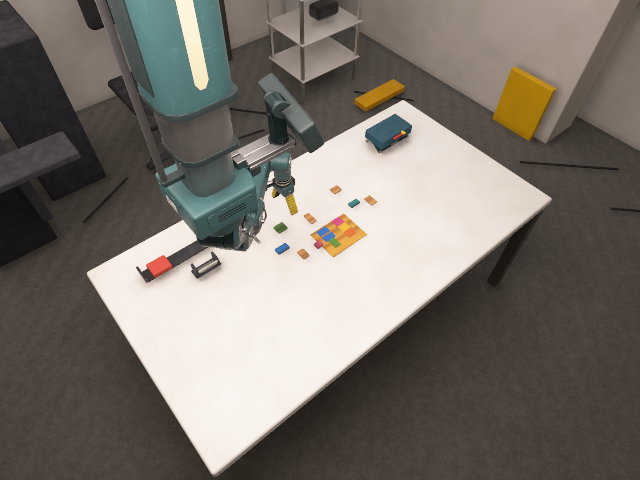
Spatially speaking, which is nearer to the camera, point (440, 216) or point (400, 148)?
point (440, 216)

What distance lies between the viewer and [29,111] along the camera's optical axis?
2.652 meters

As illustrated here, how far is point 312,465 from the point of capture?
215.7 centimetres

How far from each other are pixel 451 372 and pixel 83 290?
2127 mm

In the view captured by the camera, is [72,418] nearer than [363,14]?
Yes

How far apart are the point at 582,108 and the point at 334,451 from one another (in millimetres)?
3243

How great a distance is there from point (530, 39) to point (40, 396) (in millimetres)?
3705

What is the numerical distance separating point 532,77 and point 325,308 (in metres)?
2.528

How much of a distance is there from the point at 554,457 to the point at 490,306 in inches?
32.19

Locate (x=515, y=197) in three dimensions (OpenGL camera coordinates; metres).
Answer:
(0.937, 0.204, -2.225)

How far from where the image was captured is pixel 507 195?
2.232 meters

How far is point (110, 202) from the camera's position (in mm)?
3127

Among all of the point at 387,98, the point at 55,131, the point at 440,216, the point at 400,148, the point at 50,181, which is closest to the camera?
the point at 440,216

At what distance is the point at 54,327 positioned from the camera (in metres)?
2.564

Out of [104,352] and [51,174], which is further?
[51,174]

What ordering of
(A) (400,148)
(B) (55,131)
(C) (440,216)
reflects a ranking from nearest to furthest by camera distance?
(C) (440,216) < (A) (400,148) < (B) (55,131)

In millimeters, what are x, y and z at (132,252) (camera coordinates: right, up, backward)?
(-807, -54, -1997)

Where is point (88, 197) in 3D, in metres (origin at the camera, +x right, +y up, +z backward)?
(-1.572, 0.289, -3.152)

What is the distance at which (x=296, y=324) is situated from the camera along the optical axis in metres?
1.800

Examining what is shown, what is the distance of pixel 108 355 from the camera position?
2.469m

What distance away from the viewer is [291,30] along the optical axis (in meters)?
3.503

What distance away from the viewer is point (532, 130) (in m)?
3.491

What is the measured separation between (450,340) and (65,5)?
3.346 metres
